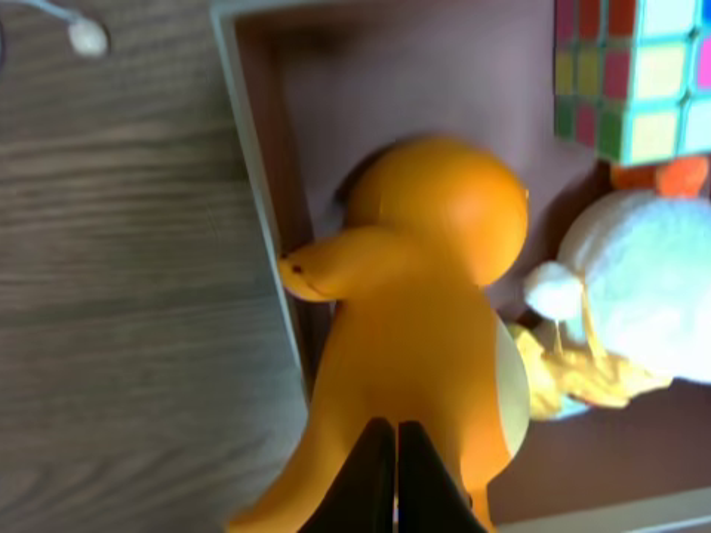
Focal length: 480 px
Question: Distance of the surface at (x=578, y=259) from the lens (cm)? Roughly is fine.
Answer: The camera is 18 centimetres from the surface at (x=578, y=259).

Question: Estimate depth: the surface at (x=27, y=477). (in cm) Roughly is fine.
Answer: It's about 27 centimetres away.

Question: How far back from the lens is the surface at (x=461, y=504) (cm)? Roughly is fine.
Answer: 6 centimetres from the camera.

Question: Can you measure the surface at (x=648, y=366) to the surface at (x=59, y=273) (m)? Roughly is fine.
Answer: Looks like 0.25 metres.

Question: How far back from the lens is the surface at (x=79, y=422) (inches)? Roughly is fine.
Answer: Around 10 inches.

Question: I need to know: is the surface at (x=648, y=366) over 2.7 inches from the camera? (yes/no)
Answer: Yes

